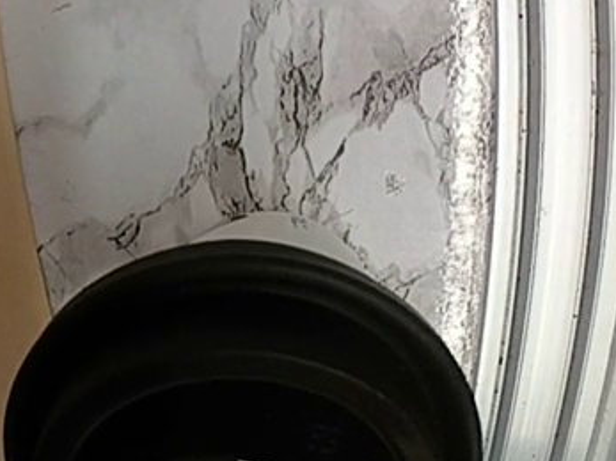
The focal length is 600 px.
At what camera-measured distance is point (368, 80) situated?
195 millimetres

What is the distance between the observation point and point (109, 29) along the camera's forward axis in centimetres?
18.9

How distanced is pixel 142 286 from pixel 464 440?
0.06 m

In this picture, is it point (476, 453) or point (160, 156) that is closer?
point (476, 453)

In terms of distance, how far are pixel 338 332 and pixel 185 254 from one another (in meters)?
0.03

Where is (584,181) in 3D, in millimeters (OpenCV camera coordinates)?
(103, -17, 206)

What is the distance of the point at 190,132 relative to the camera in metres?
0.20

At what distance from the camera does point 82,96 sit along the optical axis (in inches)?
7.64

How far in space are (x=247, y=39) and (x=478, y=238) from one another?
0.345ft

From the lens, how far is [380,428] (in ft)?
0.27

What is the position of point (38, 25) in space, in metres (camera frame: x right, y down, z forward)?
(-0.094, -0.072, 0.188)

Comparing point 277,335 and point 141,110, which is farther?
point 141,110

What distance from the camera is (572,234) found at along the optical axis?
210 mm

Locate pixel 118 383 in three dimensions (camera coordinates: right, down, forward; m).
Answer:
(-0.027, 0.022, 0.082)

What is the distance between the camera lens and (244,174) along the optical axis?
0.659ft

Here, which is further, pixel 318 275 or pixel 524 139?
pixel 524 139

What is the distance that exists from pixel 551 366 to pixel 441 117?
107 millimetres

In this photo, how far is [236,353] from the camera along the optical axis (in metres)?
0.08

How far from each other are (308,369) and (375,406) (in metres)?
0.01

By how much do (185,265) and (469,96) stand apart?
5.52 inches

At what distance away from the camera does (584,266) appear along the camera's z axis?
21.3cm
